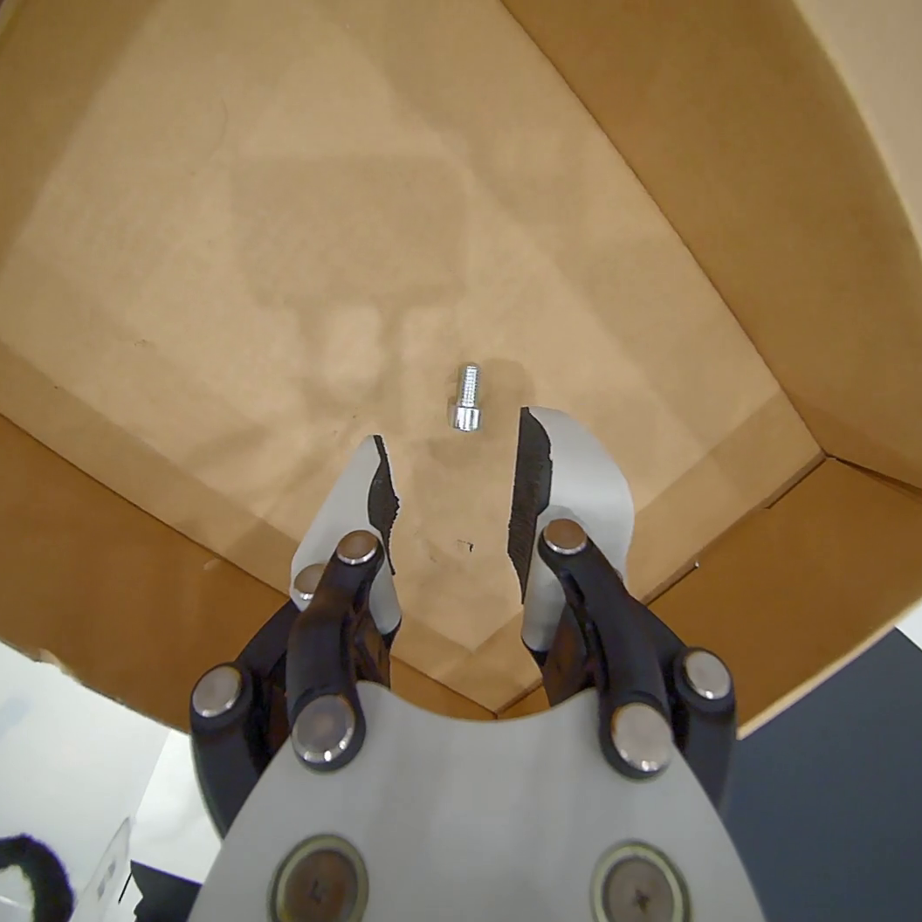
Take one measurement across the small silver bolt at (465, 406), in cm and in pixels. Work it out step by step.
True span ≈ 2.3 cm
Opposite edges: (465, 365), (465, 431)
Span in the image = 431 - 365 = 66 px
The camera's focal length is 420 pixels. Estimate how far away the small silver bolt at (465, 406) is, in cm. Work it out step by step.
Depth = focal length × true span / span in the image = 420 × 2.3 / 66 = 14.6 cm
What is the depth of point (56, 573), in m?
0.118
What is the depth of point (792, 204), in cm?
9.5
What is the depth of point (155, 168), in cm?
11.5
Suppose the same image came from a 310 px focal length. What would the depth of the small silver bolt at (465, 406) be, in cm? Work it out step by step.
Depth = focal length × true span / span in the image = 310 × 2.3 / 66 = 10.8 cm
